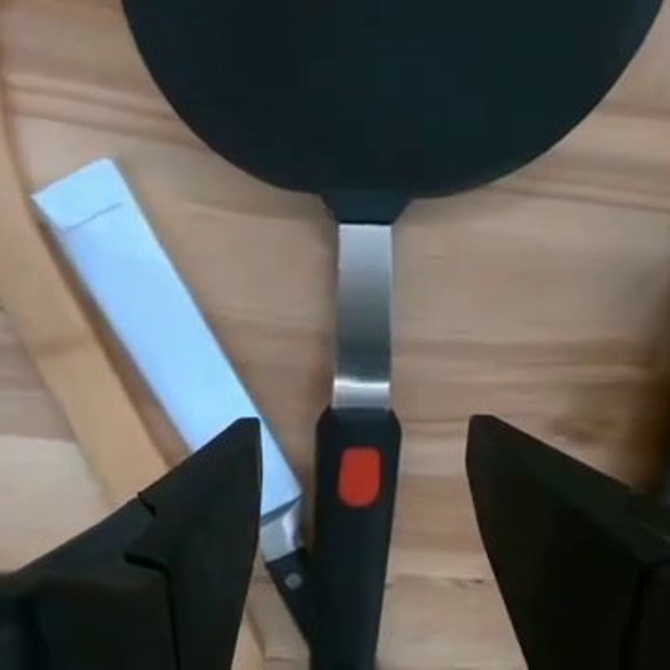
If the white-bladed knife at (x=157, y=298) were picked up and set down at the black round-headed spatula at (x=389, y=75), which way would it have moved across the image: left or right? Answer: Right
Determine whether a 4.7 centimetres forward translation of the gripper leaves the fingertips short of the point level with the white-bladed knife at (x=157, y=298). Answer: Yes
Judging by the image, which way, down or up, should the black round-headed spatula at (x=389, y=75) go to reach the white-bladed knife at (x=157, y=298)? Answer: Down
